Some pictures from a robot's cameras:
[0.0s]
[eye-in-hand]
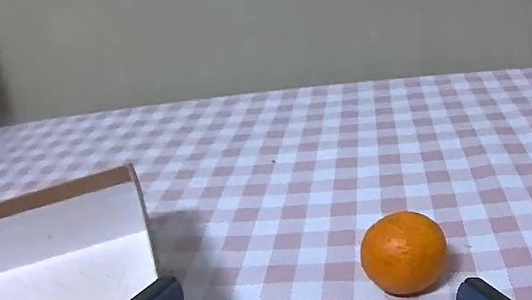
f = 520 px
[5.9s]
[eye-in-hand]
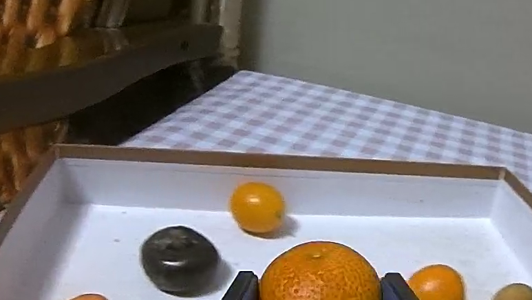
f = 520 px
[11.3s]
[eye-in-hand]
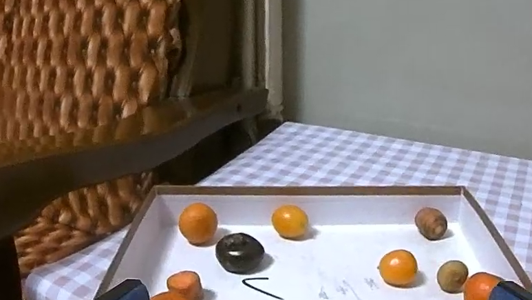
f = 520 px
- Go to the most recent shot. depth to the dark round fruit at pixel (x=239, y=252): 445mm
